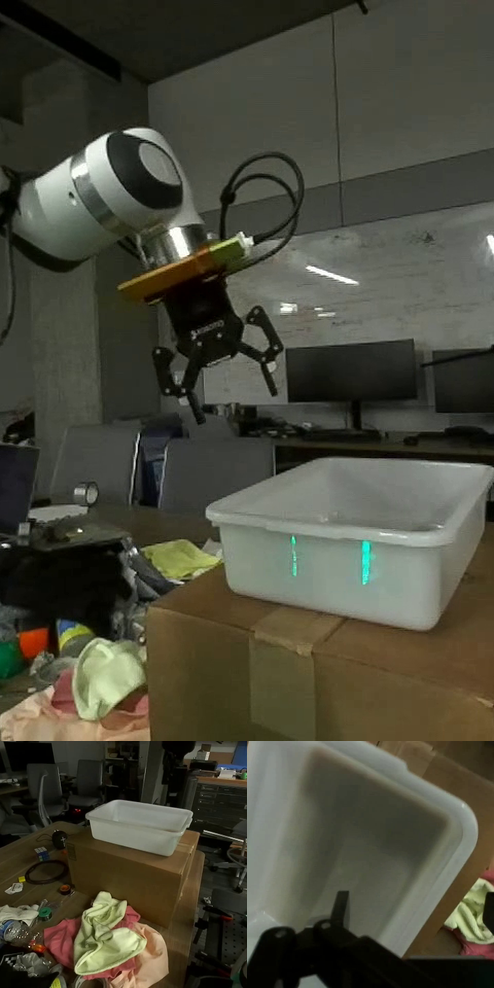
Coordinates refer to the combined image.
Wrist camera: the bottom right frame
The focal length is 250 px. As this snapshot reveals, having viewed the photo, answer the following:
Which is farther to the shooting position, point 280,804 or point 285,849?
point 285,849

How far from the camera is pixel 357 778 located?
1.157ft

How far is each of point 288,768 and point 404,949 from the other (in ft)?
0.930

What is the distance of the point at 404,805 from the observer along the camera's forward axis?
34.2 centimetres

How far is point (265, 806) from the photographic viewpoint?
1.130ft

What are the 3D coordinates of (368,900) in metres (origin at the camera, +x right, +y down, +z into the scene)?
(-0.003, 0.058, 0.403)

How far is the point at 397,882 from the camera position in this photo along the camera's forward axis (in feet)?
1.238

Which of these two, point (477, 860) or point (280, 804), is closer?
point (477, 860)

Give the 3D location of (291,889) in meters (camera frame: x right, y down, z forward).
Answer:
(-0.136, 0.044, 0.436)

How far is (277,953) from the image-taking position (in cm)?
9.4

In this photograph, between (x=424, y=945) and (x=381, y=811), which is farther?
(x=424, y=945)

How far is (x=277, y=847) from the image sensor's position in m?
0.411

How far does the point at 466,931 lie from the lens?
0.594m

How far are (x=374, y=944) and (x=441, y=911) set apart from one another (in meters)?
0.293

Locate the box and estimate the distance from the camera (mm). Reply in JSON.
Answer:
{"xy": [369, 854], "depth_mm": 379}

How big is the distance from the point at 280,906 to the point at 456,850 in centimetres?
33.4

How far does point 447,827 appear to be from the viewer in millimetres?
329

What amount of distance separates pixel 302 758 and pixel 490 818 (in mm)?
267
